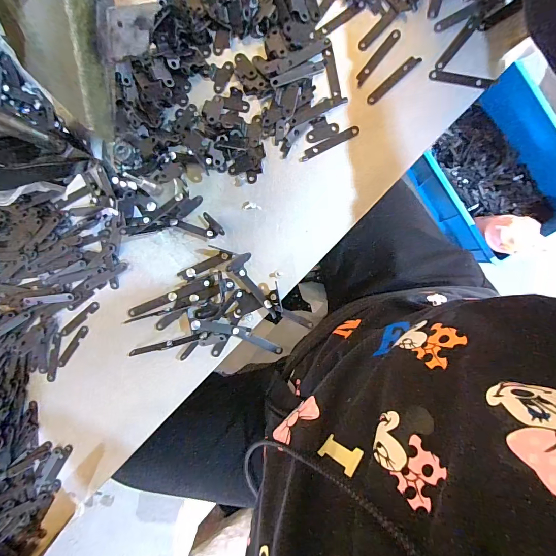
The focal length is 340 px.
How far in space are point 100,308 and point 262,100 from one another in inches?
10.01

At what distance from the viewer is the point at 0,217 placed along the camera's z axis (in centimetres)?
34.0

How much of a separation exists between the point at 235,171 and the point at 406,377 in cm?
22.4

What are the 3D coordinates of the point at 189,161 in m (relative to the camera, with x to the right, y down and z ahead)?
(-0.084, -0.110, 0.319)

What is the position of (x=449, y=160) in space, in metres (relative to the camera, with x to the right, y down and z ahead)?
(0.515, -0.352, 1.008)

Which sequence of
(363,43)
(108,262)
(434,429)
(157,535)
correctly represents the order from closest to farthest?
(434,429)
(363,43)
(108,262)
(157,535)

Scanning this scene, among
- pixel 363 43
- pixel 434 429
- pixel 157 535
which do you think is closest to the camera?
pixel 434 429

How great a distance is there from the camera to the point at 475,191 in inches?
39.59

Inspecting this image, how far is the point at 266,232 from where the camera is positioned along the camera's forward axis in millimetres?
310

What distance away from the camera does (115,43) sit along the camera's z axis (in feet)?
0.405

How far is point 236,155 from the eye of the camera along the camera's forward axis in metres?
0.307

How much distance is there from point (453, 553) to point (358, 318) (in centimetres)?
26.4

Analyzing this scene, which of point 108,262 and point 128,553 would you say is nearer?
point 108,262

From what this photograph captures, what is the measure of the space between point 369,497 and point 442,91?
309 millimetres

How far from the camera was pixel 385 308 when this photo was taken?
38.3 centimetres

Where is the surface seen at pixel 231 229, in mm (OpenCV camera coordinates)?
(-43, -45, 314)

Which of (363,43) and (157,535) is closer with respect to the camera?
(363,43)

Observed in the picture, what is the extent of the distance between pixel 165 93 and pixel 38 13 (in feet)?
0.634

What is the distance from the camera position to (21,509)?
355mm

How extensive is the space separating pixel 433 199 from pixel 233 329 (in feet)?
3.072

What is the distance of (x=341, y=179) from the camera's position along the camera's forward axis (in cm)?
29.9

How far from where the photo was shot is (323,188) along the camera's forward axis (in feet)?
0.990
